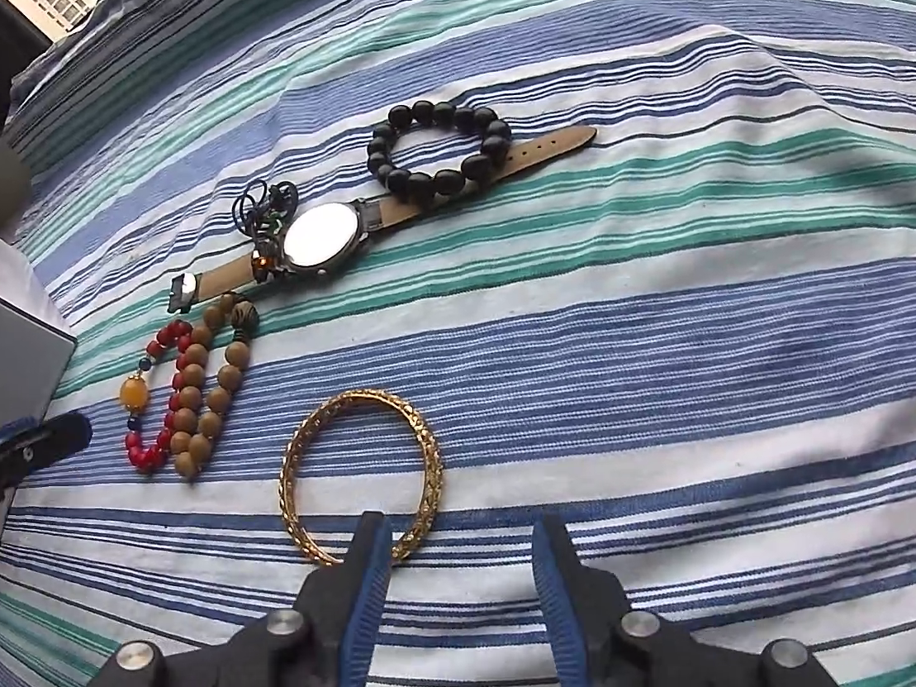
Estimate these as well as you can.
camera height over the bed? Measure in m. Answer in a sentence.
The camera is 0.155 metres above the bed.

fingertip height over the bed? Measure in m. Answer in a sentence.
The tool tip's height over the bed is 0.028 metres.

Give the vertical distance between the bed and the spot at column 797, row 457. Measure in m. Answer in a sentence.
Measured up from the bed, the spot at column 797, row 457 is at 0.000 metres.

